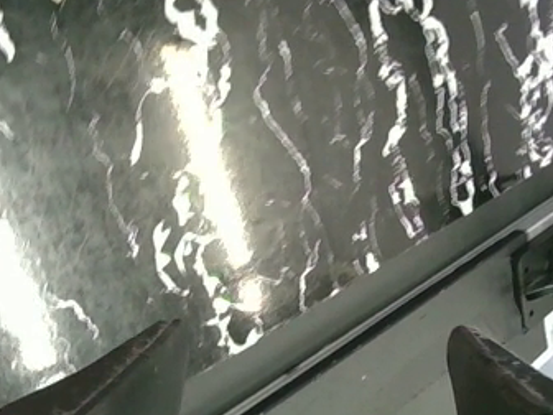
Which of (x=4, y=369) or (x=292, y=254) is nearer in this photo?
(x=4, y=369)

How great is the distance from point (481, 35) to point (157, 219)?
0.943 ft

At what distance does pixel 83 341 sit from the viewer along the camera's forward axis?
30.2cm

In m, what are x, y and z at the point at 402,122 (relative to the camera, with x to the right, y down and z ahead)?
(0.083, -0.056, 0.424)

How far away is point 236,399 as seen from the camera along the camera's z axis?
0.361 m

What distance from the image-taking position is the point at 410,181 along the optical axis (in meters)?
0.433

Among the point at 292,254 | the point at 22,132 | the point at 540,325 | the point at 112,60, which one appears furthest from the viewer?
the point at 540,325

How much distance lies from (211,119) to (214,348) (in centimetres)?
12.1

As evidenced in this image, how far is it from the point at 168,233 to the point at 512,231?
31.6 centimetres

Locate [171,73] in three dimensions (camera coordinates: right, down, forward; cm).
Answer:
(-5.0, -6.5, 32.1)

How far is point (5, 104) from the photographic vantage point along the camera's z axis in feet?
0.907

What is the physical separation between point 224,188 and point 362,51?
0.128 metres

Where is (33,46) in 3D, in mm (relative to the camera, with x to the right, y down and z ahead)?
(-102, -67, 282)

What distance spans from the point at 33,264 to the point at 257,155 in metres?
0.129

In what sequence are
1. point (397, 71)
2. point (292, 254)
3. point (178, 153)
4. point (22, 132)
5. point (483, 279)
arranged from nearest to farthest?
point (22, 132) < point (178, 153) < point (292, 254) < point (397, 71) < point (483, 279)

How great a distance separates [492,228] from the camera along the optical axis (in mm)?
505

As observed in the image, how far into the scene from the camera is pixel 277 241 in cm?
36.8

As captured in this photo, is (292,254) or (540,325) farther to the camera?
(540,325)

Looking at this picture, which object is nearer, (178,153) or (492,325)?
(178,153)

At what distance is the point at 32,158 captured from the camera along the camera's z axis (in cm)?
28.4

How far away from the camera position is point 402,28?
1.367ft

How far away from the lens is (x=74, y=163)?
29.5 centimetres

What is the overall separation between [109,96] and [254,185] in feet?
0.298
